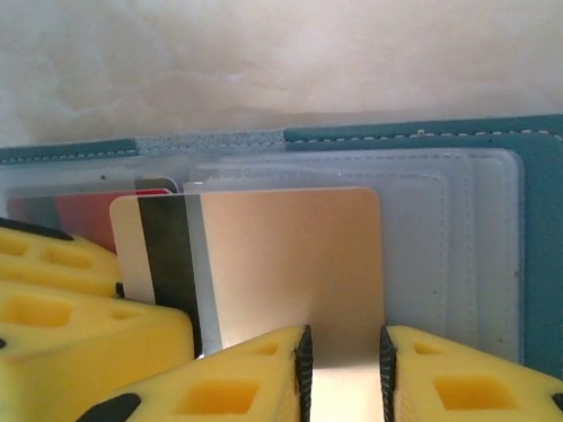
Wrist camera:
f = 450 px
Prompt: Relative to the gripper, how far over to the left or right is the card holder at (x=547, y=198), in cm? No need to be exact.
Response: It comes to 4cm right.

